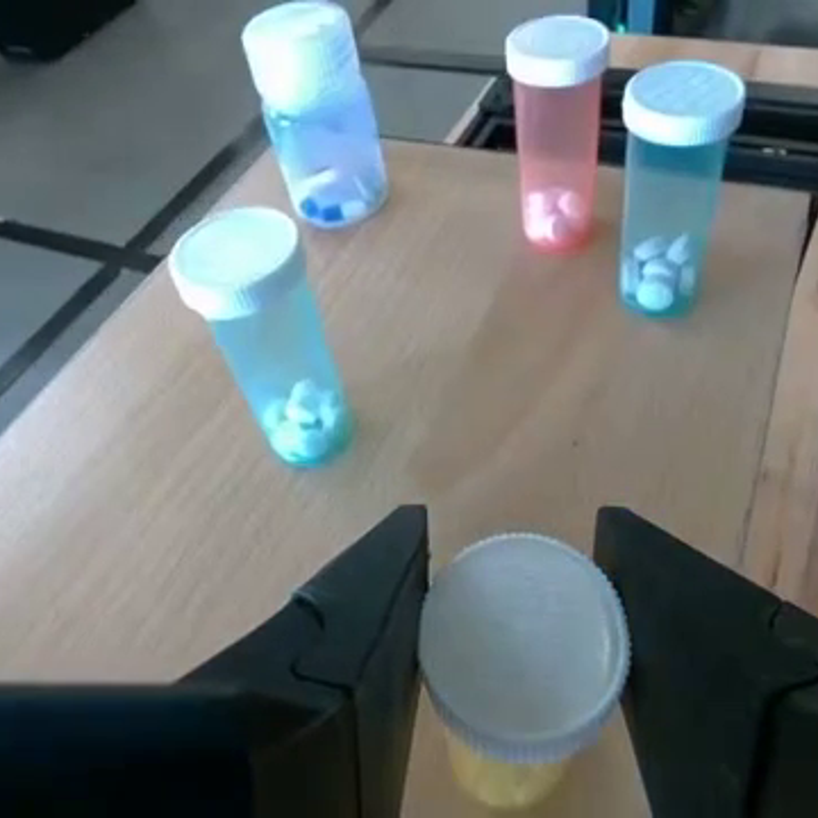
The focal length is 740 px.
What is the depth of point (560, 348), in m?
0.199
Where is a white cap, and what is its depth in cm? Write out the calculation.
Pixel: (514, 648)
Endpoints: (523, 535), (523, 762)
Size in pixels = 762 - 535 = 227 px
Real size ≈ 2.6 cm
Depth = focal length · real size / size in pixels = 740 · 2.6 / 227 = 8.5 cm
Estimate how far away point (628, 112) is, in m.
0.167
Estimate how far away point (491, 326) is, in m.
0.207
